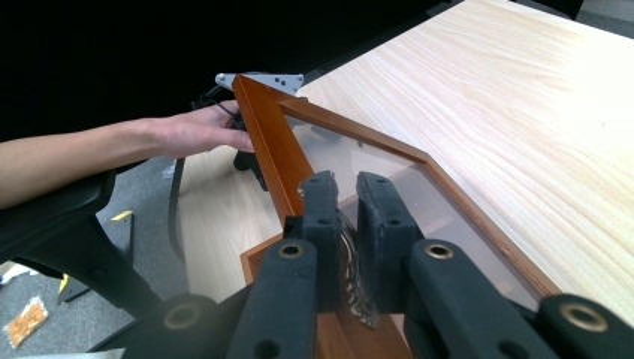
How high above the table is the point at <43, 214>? ~10.3 centimetres
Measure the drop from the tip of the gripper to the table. ~21.3 centimetres
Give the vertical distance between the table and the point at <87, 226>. ~4.4 centimetres
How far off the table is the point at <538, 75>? ~0.0 centimetres
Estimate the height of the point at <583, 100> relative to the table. ~0.0 centimetres
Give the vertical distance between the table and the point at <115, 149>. ~12.0 centimetres
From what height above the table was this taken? ~30.1 centimetres
